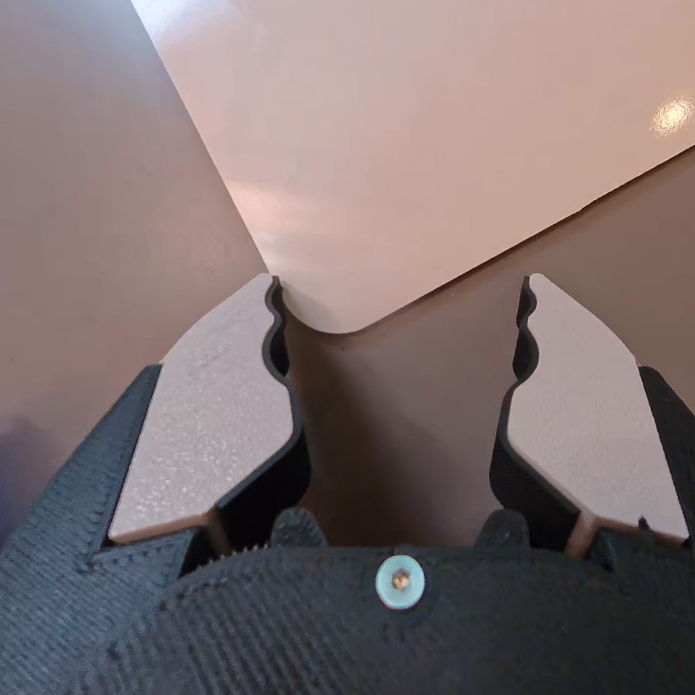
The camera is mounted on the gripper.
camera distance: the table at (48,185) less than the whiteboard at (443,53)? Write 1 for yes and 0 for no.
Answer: 0
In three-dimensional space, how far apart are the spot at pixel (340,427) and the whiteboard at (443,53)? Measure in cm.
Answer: 14.4 centimetres
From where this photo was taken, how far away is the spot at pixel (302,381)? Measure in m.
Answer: 0.146 metres
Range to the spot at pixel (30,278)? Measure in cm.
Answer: 16.3 centimetres
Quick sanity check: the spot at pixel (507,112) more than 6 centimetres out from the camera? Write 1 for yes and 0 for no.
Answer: 1
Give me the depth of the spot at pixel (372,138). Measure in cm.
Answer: 14.5 centimetres
